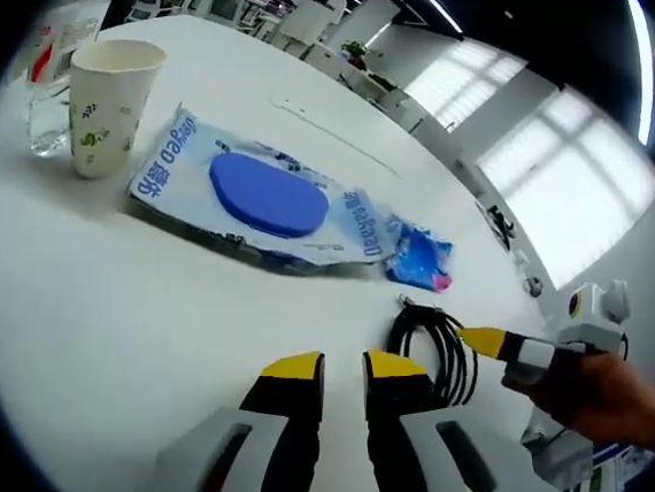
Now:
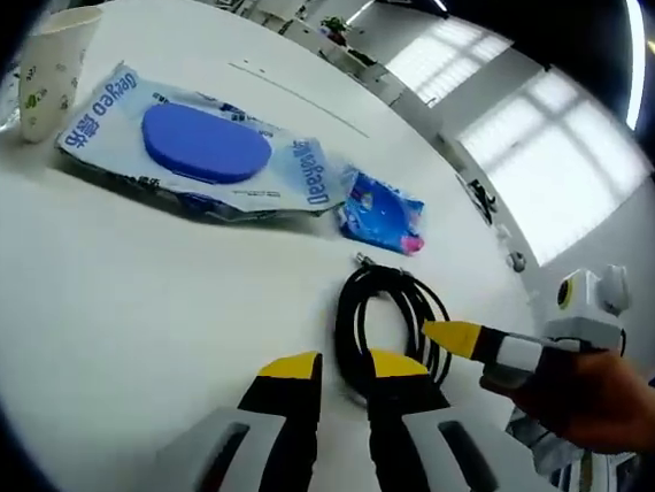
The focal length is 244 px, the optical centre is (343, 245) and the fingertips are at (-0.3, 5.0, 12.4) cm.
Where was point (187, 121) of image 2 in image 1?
[252, 172]
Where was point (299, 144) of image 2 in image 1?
[349, 195]
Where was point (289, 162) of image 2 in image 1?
[342, 213]
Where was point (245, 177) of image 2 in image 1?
[311, 231]
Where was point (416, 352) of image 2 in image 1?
[445, 379]
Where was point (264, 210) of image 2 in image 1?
[332, 263]
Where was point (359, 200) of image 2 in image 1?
[399, 245]
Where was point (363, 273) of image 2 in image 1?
[405, 312]
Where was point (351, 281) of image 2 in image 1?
[396, 320]
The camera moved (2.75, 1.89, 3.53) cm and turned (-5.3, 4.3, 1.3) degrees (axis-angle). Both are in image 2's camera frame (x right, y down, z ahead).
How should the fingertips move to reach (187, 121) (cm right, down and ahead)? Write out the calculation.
In image 1: (252, 172)
Lens distortion: too large to triangulate
Depth ~ 13.6 cm
Right of the camera ~ -11.6 cm
Down from the camera ~ -9.2 cm
From the fingertips = (right, down, depth) - fingertips = (-11.6, -9.2, 13.6) - (-0.3, 5.0, 12.4) = (-11.3, -14.2, 1.2) cm
Is that point where the fingertips would close? no
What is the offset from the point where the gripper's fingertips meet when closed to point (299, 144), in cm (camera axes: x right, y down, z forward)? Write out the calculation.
In image 1: (349, 195)
Lens distortion: too large to triangulate
Depth ~ 21.2 cm
Right of the camera ~ -4.1 cm
Down from the camera ~ -9.5 cm
From the fingertips = (right, down, depth) - fingertips = (-4.1, -9.5, 21.2) - (-0.3, 5.0, 12.4) = (-3.8, -14.5, 8.8) cm
Is that point where the fingertips would close? no
